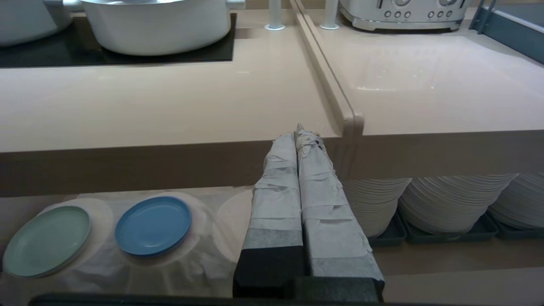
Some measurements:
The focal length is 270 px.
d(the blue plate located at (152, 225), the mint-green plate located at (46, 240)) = 27.0 centimetres.
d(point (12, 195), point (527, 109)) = 80.9 centimetres.
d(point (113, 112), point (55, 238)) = 52.0 centimetres.
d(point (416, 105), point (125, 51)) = 57.0 centimetres.
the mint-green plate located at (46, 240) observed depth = 71.2 centimetres.
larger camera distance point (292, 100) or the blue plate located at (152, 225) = The blue plate located at (152, 225).
